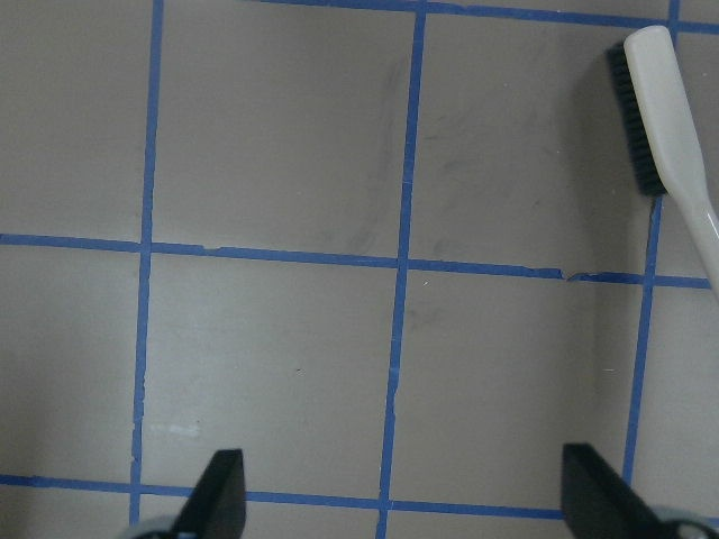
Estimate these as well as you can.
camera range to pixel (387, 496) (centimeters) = 51.3
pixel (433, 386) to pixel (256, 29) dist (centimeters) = 37.6
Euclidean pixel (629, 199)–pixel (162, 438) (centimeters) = 50.7
